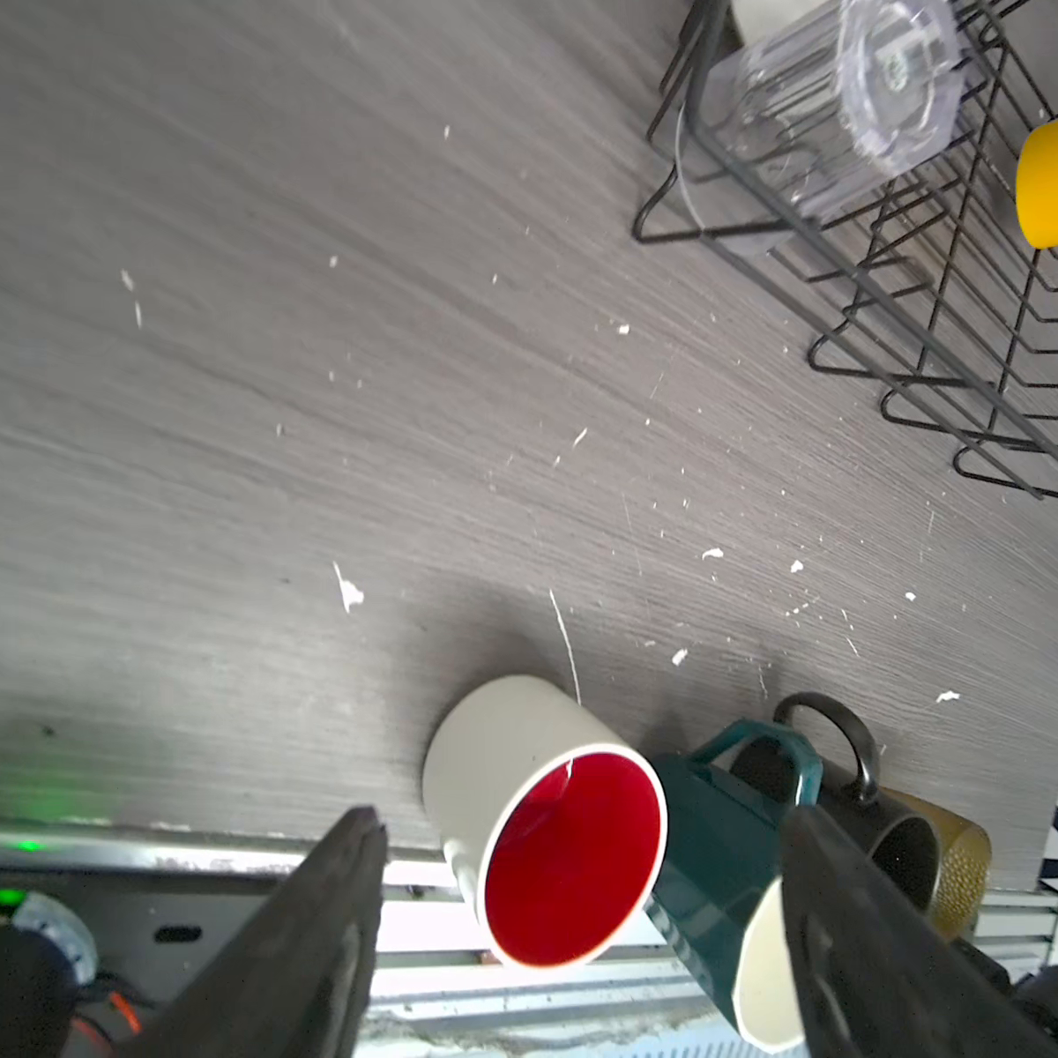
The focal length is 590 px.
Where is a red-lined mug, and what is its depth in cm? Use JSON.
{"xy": [553, 823], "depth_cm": 28.4}
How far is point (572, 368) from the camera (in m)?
0.279
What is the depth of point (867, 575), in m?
0.415
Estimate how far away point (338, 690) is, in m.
0.245
